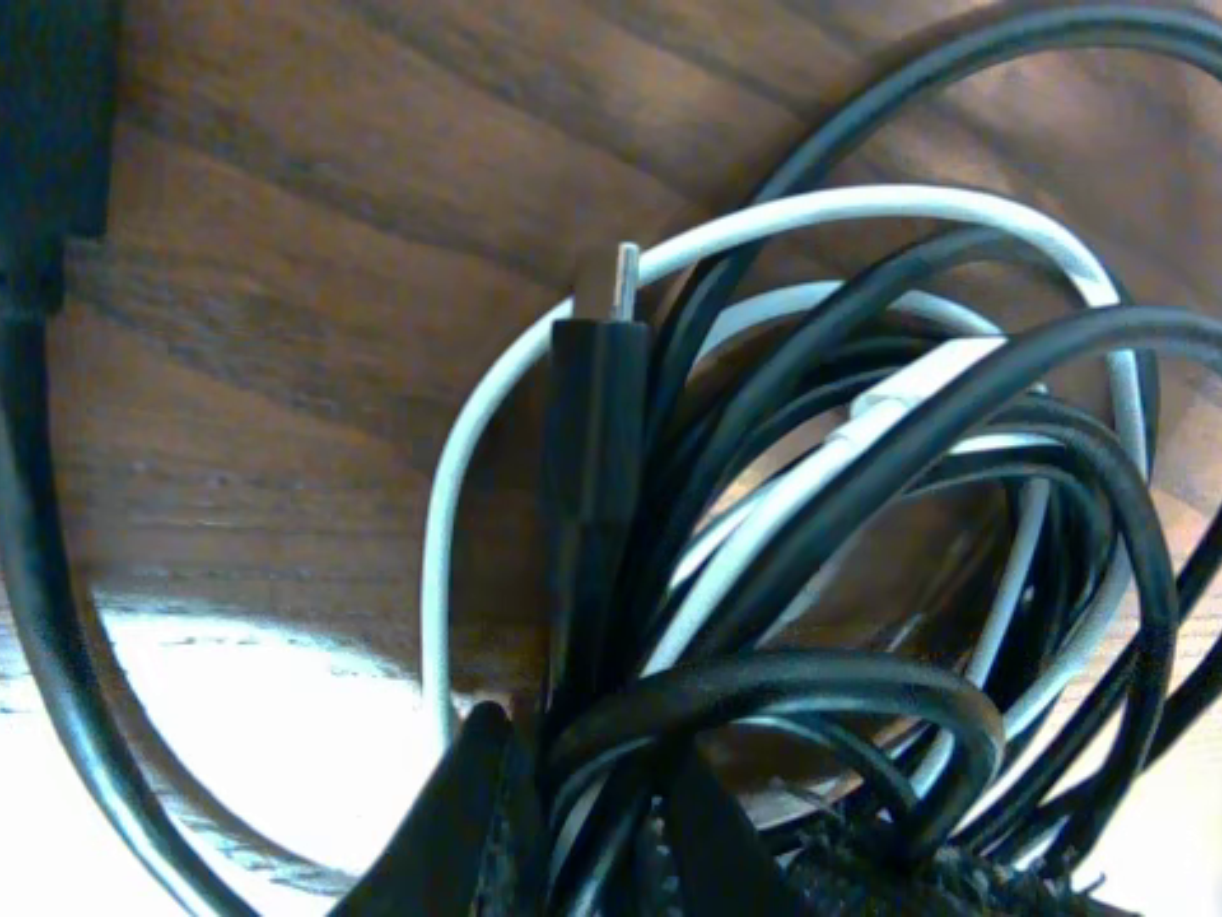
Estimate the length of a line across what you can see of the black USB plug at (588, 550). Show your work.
Real size ≈ 4.6 cm
Endpoints: (580, 708), (604, 258)
Size in pixels = √((604 - 580)² + (708 - 258)²) = 451 px
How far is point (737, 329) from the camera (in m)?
0.094
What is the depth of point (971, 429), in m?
0.083
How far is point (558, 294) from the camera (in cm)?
8.6
